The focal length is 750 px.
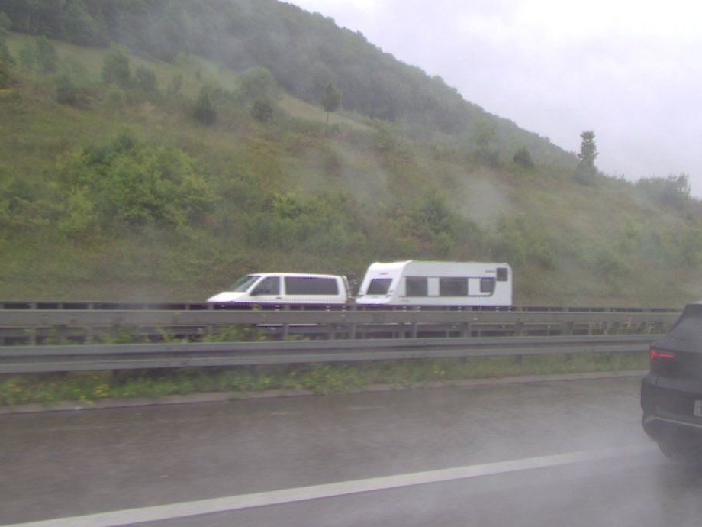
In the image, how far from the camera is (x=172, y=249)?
1392 inches

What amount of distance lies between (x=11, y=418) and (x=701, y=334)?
25.1 feet

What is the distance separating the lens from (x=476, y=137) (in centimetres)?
7744

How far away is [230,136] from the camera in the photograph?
55446 millimetres

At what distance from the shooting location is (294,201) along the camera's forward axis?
4310 cm

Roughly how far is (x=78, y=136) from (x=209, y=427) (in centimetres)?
3516

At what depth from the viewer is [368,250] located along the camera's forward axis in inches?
1656

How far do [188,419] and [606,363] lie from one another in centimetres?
668

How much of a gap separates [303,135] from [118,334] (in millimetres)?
50663

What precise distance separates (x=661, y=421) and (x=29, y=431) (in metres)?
7.32

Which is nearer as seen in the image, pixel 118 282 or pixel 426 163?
pixel 118 282

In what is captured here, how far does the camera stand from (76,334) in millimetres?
11039

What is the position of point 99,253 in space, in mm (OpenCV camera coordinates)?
(-10908, -411, 32363)

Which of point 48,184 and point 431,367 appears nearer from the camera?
point 431,367

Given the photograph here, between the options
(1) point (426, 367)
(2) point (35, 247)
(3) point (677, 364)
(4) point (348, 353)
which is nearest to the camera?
(3) point (677, 364)

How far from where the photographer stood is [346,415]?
11.3 meters

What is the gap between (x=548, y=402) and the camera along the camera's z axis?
5.19m

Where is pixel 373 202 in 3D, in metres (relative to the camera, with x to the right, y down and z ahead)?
(1.48, -3.89, 50.30)

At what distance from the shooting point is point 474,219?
51454mm

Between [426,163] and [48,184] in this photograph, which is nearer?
[48,184]

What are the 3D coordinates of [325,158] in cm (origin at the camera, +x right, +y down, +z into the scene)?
(-193, -745, 5567)

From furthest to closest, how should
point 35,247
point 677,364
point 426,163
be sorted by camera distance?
point 426,163 → point 35,247 → point 677,364

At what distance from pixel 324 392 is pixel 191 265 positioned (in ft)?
80.6
